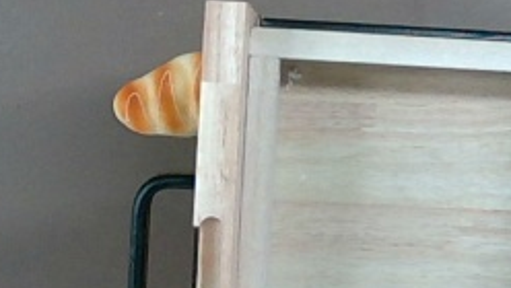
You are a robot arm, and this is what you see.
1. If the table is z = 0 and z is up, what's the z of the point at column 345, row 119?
21.5cm
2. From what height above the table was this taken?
62.7cm
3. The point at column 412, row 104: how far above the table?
21.3cm
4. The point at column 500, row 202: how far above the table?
20.9cm
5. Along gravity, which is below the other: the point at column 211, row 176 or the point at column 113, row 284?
the point at column 113, row 284
